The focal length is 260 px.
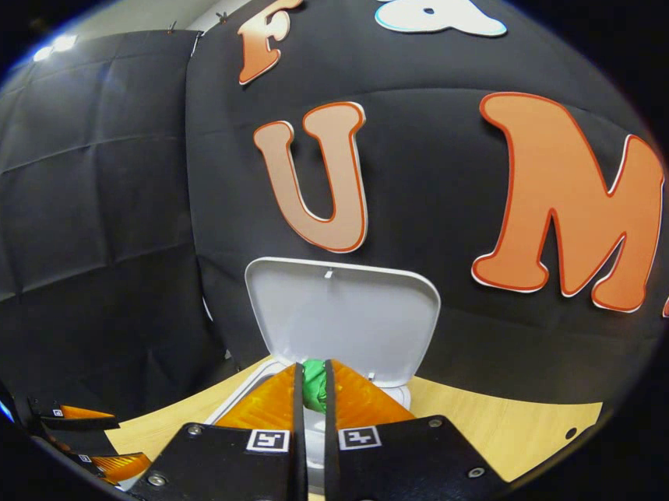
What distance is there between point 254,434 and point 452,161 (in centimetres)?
37.3

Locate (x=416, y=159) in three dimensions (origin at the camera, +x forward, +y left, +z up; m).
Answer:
(0.330, -0.121, 0.148)

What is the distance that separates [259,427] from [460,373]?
0.471 m

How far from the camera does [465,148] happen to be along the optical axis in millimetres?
284

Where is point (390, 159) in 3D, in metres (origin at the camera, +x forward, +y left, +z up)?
(0.351, -0.087, 0.153)

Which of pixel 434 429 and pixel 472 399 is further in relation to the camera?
pixel 472 399

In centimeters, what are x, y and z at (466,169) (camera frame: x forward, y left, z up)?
(29.6, -18.5, 12.4)

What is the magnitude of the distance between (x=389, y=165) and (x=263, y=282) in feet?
0.869

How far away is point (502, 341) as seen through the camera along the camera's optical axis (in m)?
0.337

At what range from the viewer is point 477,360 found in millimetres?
368

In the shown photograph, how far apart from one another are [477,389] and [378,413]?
0.531 m

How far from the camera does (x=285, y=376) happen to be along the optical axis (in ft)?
0.354

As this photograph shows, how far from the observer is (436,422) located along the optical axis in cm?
5.9

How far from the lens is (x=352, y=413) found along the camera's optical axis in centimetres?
7.6

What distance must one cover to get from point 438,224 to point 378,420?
1.083 feet

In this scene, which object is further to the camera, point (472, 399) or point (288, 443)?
point (472, 399)

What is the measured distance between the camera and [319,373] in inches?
4.49

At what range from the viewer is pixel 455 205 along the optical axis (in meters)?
0.324

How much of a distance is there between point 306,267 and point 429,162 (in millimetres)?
237

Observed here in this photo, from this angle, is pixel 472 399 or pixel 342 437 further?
pixel 472 399

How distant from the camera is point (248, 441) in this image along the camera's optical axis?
0.051 m
